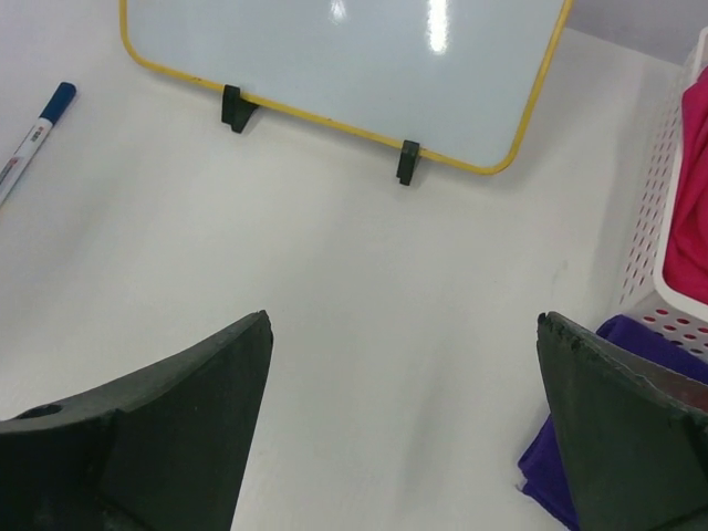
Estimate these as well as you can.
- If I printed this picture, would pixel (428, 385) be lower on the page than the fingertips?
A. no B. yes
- B.
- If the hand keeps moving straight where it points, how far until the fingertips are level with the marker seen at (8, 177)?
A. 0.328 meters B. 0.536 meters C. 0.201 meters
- C.
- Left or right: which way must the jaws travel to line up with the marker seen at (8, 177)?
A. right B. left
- B.
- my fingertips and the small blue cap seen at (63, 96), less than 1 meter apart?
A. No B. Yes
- B.
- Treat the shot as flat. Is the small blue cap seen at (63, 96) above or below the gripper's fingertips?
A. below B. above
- B.
